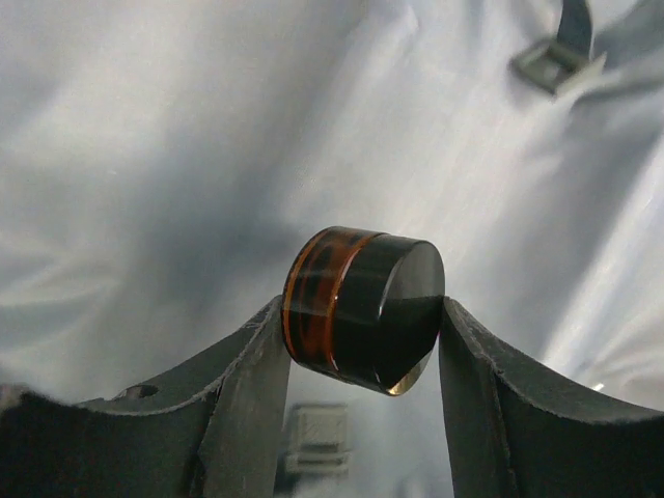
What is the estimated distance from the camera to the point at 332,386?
211 millimetres

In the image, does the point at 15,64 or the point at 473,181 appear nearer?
the point at 15,64

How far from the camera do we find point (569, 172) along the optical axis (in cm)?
20.2

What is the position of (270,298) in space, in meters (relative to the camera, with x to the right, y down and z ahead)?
(-0.026, 0.021, 0.197)

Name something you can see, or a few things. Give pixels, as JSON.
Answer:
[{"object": "amber band", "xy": [361, 309]}]

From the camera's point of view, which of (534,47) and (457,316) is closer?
(457,316)

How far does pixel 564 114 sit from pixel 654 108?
0.121 feet

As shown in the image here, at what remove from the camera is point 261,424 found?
9.6cm

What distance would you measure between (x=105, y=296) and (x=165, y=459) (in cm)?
17.4

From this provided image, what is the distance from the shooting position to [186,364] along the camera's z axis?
0.301 ft

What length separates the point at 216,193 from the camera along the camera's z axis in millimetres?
197

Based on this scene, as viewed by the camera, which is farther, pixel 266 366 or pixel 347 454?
pixel 347 454

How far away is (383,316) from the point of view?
0.111 m

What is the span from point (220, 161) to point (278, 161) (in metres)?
0.025

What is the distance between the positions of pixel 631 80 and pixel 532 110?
0.044 metres

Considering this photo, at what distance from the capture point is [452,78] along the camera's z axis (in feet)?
0.638

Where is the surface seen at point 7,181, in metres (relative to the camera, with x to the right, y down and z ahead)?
(-0.126, -0.027, 0.185)

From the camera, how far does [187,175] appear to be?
198 millimetres
